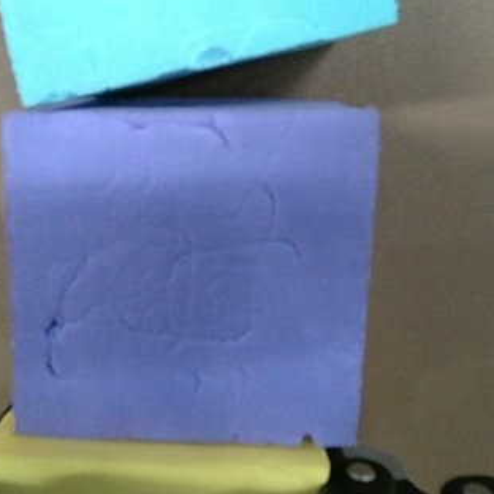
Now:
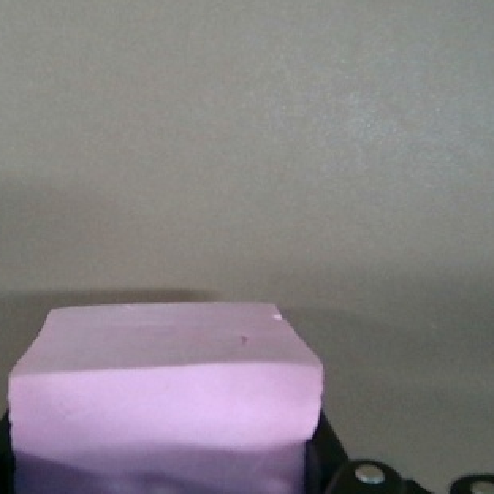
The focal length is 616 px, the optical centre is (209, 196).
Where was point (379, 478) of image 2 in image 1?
on the gripper
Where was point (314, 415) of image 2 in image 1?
moved
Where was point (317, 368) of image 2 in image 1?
moved
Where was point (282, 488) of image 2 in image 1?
moved
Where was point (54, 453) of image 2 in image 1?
moved
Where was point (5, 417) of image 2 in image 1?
on the gripper
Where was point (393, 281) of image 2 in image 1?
out of view
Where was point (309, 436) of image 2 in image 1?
on the gripper
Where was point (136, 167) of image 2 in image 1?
out of view
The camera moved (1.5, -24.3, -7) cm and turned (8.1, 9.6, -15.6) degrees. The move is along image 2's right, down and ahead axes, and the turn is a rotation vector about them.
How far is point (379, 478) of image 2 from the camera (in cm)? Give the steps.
Match in image 1: it moves with the camera, so can't triangulate
Depth ≈ 11.2 cm
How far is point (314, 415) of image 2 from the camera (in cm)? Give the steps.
Match in image 1: it moved, so can't triangulate
Depth ≈ 12.5 cm
